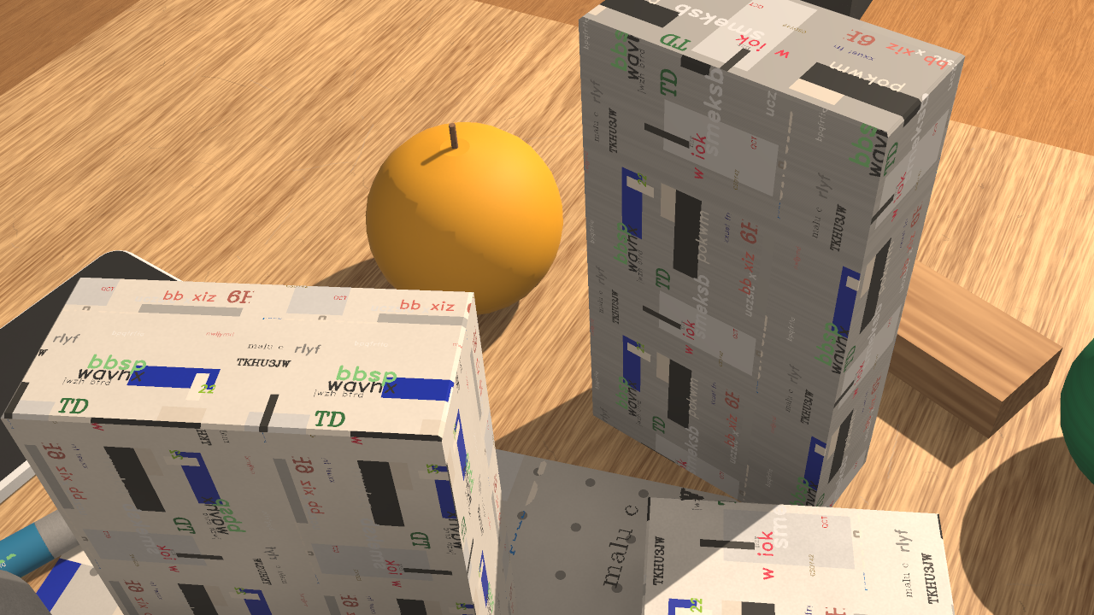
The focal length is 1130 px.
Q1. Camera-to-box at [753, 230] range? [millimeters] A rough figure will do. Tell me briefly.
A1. About 306 mm from the camera.

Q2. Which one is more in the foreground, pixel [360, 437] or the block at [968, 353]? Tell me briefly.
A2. The nearer one is pixel [360, 437].

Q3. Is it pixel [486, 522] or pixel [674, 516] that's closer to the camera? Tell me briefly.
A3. Pixel [486, 522], by the look of it.

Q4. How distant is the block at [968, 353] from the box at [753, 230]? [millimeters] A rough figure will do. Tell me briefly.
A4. Just about 143 mm.

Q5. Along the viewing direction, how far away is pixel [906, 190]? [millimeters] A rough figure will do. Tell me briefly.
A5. The camera is 291 mm from pixel [906, 190].

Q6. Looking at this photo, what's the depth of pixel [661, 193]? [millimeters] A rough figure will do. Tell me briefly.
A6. 322 mm from the camera.

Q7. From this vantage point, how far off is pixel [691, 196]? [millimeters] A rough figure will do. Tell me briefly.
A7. Roughly 314 mm.

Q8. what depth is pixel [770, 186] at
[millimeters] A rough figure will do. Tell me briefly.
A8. Roughly 292 mm.

